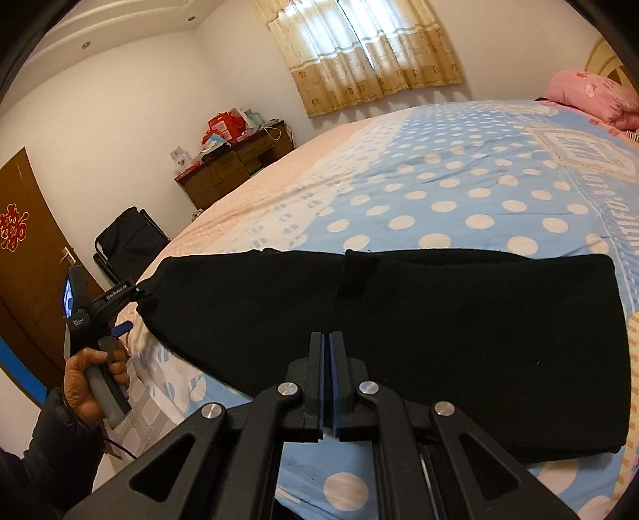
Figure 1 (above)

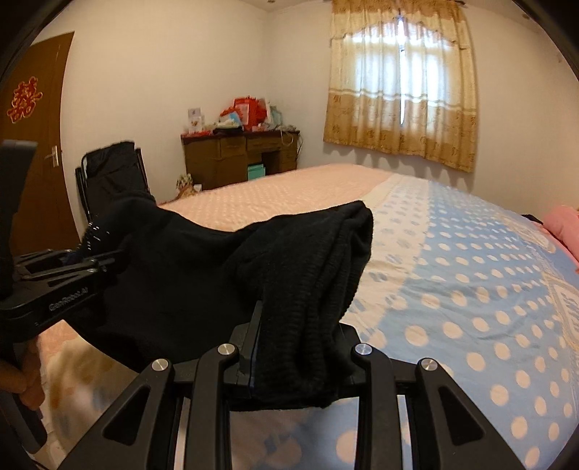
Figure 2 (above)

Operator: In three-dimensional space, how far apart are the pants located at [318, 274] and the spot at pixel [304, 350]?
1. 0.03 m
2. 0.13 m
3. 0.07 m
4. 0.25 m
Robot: 1.
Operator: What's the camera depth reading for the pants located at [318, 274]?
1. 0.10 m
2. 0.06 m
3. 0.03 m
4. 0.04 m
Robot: 1.
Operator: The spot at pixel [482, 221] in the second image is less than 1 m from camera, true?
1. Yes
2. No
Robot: 1.
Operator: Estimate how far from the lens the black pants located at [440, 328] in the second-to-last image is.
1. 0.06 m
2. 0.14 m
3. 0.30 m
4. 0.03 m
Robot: 2.
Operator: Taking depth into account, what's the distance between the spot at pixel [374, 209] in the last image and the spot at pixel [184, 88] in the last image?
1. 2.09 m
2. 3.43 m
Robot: 1.
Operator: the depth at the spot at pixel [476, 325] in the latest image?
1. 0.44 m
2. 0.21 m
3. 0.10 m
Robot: 2.
